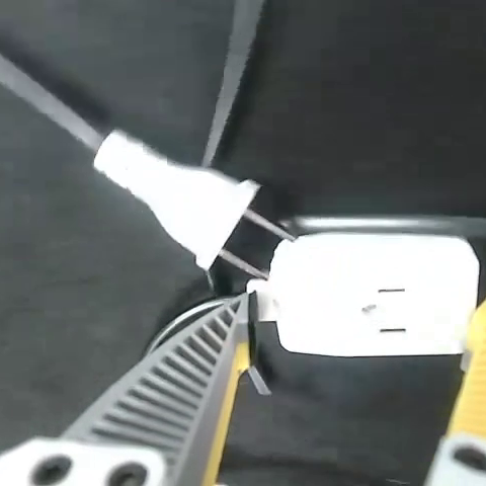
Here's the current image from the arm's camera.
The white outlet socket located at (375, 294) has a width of 33 mm.
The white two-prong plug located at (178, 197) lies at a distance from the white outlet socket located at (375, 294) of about 54 mm.
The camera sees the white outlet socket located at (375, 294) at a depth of 115 mm.
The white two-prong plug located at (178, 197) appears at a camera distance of 111 mm.
